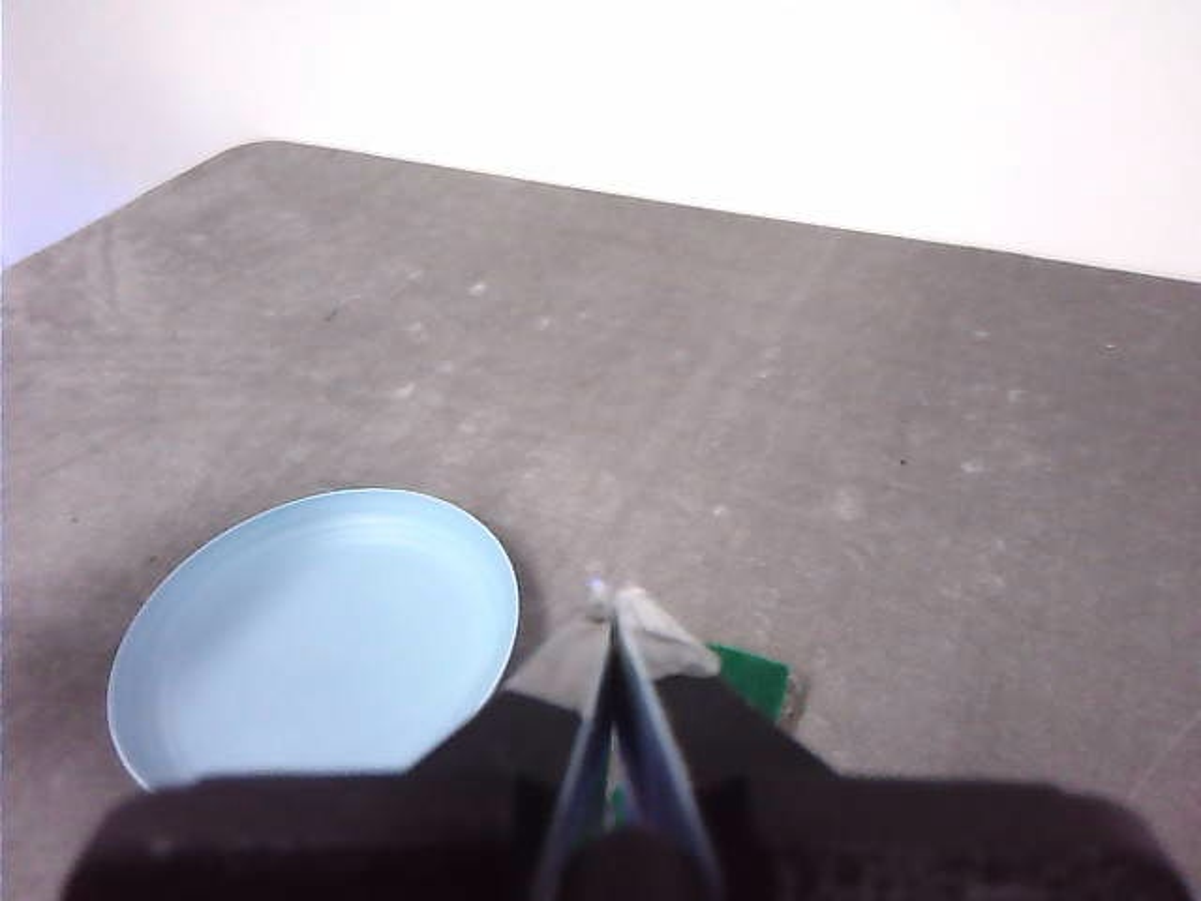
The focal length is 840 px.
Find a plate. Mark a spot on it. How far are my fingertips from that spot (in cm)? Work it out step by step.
Where the fingertips would meet: at (614, 611), depth: about 13.4 cm
Plate: at (334, 633), depth: about 45.1 cm
Forward = object depth - fingertip depth = 45.1 - 13.4 = 31.7 cm
Right of the fingertips: about -14.9 cm
Down from the fingertips: about 7.3 cm
Total distance = sqrt(forward^2 + right^2 + down^2) = sqrt(31.7^2 + (-14.9)^2 + 7.3^2) = 35.8 cm
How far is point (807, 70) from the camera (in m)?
0.70
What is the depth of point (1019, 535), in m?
0.48
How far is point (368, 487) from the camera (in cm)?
54.7
